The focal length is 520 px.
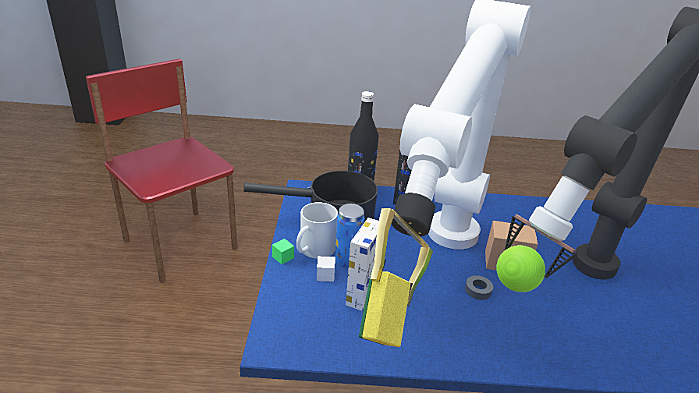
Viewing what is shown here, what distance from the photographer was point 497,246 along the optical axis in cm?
120.3

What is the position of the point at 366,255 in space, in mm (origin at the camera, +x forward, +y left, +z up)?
(1021, -33, -115)

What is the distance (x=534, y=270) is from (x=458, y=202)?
0.378 metres

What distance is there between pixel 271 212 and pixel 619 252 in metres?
1.919

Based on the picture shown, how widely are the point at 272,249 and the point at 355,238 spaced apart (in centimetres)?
27.0

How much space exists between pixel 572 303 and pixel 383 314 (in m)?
0.573

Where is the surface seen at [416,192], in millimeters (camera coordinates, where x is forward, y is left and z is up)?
(900, -115, 6)

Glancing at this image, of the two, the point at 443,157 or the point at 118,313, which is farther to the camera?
the point at 118,313

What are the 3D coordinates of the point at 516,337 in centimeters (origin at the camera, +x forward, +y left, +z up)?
(106.4, -34.0, -28.6)

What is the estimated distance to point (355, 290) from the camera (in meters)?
1.078

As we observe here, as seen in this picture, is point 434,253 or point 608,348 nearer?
point 608,348

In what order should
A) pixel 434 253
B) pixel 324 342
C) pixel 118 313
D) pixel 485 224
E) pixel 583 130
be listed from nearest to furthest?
pixel 583 130, pixel 324 342, pixel 434 253, pixel 485 224, pixel 118 313

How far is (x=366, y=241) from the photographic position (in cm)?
102.4

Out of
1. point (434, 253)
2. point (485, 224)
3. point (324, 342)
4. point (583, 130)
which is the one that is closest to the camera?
point (583, 130)

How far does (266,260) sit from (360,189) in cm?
125.7

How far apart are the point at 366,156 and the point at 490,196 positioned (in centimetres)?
40.5

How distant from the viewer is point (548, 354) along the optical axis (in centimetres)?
103.1

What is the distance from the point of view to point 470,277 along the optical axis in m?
1.184

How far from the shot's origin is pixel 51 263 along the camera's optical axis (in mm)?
2431

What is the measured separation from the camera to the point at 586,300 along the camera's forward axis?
116.9 centimetres

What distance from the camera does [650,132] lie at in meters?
1.081

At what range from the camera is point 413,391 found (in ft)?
6.436
